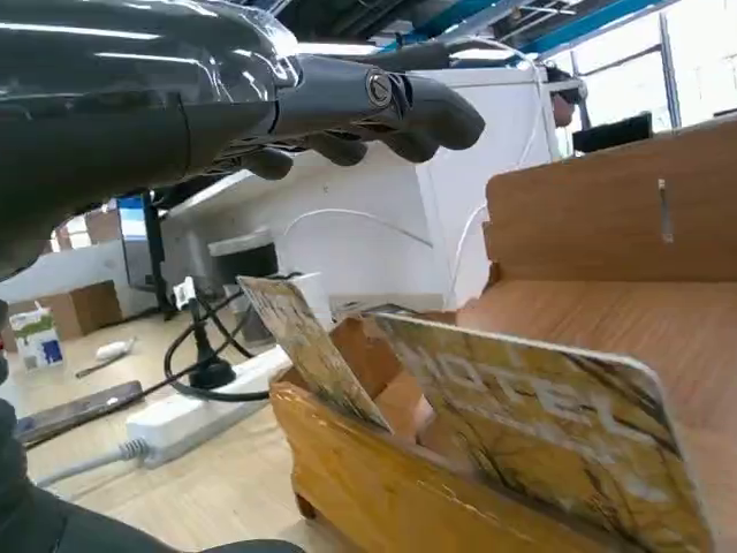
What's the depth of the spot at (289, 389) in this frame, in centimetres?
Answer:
about 19.8 cm
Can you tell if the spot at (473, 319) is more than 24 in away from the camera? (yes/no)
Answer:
no
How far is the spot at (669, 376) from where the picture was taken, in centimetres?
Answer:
about 15.8 cm
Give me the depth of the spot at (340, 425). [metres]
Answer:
about 0.160 m
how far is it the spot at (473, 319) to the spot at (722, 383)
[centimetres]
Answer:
about 11.7 cm
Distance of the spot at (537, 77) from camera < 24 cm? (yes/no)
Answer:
no
